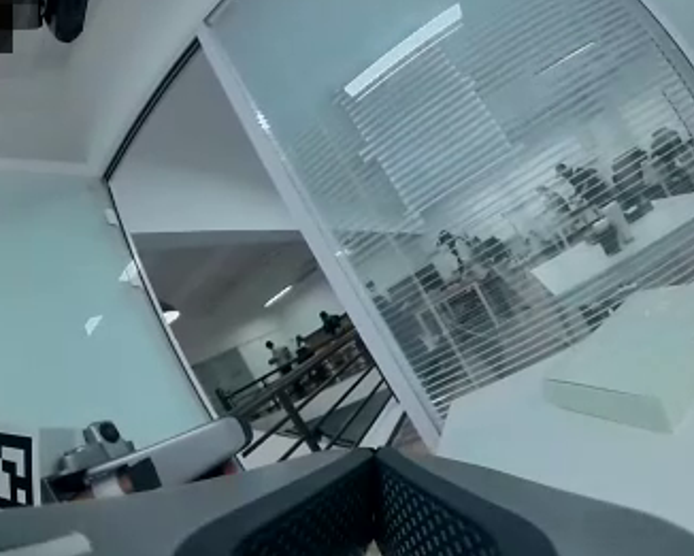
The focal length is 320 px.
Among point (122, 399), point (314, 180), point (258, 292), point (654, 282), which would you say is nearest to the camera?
point (654, 282)

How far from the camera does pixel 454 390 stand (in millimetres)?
816

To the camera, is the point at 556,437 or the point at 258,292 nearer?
the point at 556,437

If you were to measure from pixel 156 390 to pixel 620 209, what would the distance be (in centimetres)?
164.9

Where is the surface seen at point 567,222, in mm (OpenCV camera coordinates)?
(521, -140, 657)

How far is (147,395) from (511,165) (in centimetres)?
146.8

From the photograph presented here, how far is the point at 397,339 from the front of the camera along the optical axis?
2.846ft

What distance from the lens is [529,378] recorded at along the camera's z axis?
2.139 feet

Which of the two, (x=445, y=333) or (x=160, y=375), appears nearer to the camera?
(x=445, y=333)

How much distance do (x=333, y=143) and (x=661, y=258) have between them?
903 mm

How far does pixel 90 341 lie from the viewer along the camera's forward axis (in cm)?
107.5

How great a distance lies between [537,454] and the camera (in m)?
0.391

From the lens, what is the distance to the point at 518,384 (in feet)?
2.159

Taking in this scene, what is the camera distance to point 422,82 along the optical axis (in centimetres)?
74.9

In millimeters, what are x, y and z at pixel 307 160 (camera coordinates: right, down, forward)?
(-117, -338, 905)

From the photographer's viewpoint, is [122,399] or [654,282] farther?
[122,399]

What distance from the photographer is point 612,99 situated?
1.826ft

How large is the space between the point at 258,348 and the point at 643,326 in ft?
11.495

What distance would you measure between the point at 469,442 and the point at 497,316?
0.340 m

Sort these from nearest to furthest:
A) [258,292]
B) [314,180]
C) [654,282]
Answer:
[654,282], [314,180], [258,292]

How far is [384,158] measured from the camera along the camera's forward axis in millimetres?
817

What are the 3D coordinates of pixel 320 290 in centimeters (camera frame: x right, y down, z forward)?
(-27.1, 12.8, 323.9)

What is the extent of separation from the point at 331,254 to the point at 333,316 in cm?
238.1
